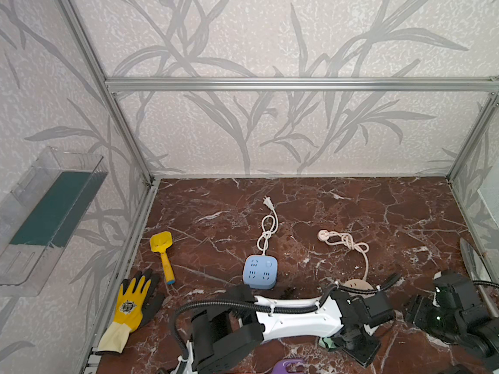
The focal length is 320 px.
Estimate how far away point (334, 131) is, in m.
1.132
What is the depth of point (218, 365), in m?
0.481
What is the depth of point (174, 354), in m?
0.827
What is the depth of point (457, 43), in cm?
90.0
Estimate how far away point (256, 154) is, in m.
1.205
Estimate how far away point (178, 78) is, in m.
0.963
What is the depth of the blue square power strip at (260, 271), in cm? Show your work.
True size ≈ 10.8 cm
Opposite edges: (242, 271), (278, 271)
Size in pixels = 278 − 242 = 36 px
Depth = focal length × true size ÷ size in pixels = 320 × 10.8 ÷ 36 = 96.0 cm
